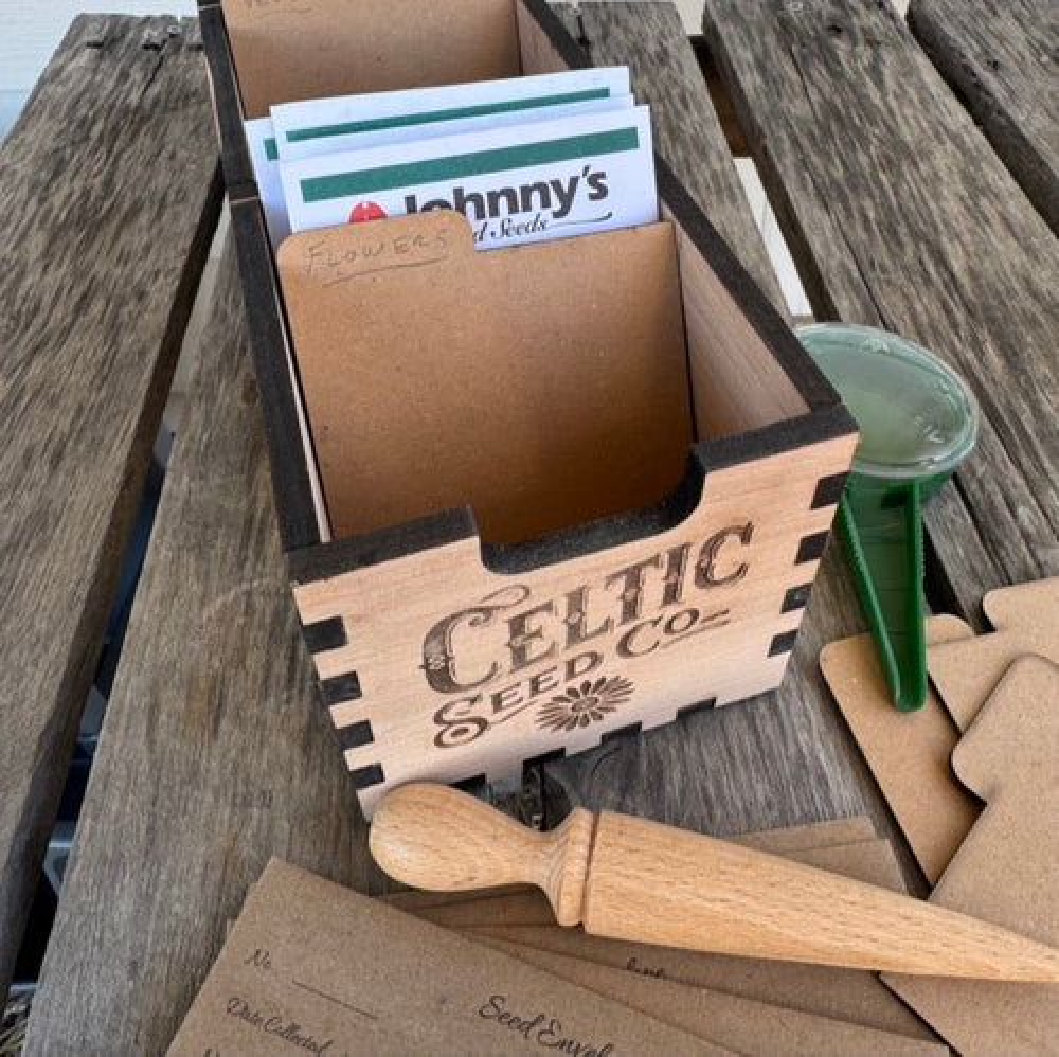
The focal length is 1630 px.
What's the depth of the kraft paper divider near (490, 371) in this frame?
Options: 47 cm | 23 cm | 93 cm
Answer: 47 cm
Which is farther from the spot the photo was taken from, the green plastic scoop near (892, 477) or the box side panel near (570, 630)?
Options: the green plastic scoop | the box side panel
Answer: the green plastic scoop
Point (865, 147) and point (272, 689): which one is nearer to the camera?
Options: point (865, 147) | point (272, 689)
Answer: point (272, 689)
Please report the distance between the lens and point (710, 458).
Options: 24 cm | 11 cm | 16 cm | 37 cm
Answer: 37 cm
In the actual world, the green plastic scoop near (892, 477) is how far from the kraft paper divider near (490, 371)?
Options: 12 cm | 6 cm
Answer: 12 cm
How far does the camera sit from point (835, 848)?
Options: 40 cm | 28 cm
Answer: 40 cm
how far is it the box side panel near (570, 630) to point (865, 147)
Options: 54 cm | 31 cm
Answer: 31 cm
